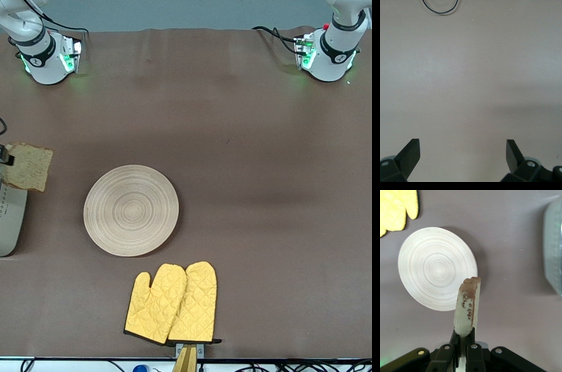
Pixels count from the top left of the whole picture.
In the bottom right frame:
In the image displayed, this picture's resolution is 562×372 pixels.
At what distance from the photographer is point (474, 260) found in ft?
1.56

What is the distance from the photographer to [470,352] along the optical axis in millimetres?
108

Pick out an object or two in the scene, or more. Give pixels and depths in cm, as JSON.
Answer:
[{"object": "toast", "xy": [467, 308], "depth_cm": 13.7}]

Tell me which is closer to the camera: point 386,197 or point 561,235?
point 561,235

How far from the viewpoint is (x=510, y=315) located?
21.33 inches

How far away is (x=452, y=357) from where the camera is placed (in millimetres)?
107

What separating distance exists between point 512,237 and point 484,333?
0.38 m

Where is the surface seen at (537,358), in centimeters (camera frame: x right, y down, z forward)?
(26.1, 30.4, 56.7)

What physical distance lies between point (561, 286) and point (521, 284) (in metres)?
0.20

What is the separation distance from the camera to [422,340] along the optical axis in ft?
2.29

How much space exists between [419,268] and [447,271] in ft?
0.37

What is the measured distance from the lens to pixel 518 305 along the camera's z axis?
1.711 ft

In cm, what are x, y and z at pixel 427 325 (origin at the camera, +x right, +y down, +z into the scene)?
(-19.7, 19.8, 66.0)

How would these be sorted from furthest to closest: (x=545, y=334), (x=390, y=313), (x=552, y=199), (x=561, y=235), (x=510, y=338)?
(x=390, y=313)
(x=510, y=338)
(x=545, y=334)
(x=552, y=199)
(x=561, y=235)

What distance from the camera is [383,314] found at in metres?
0.71

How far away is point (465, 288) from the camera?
146mm

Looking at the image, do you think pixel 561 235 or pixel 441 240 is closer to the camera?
pixel 561 235

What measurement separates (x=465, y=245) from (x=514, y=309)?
11.30 inches
